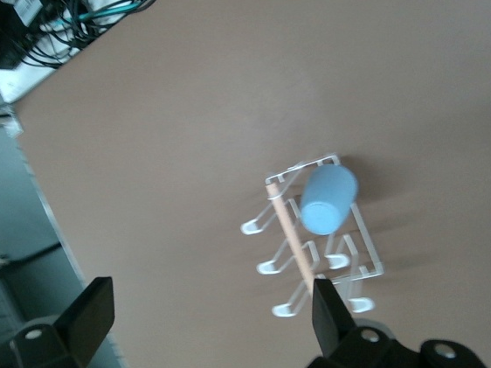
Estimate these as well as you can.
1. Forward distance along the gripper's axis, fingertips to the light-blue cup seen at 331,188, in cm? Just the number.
30.5
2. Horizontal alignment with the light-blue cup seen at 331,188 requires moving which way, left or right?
right
